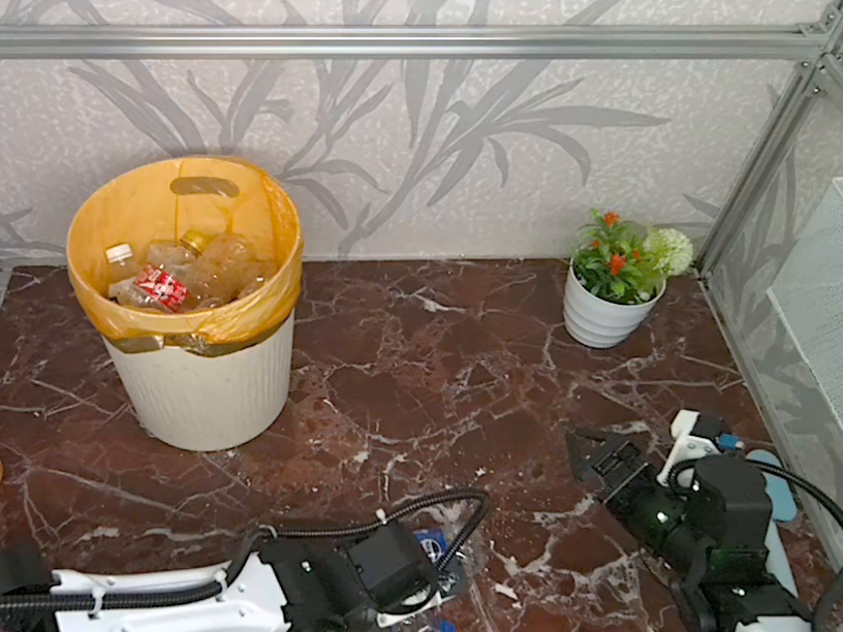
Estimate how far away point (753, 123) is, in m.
1.079
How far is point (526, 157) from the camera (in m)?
1.125
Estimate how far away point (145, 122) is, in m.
1.073
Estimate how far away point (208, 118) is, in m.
1.074
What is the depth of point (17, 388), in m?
1.078
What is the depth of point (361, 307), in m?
1.177
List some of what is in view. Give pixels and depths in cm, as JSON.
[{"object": "white ribbed trash bin", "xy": [204, 400], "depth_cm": 90.5}, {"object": "potted plant red flowers", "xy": [620, 270], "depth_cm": 101.6}]
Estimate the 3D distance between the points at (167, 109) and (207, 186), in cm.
16.9
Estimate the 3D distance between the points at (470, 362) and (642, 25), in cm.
49.5
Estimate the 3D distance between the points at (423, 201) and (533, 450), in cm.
42.2
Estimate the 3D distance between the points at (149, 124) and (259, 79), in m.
0.174
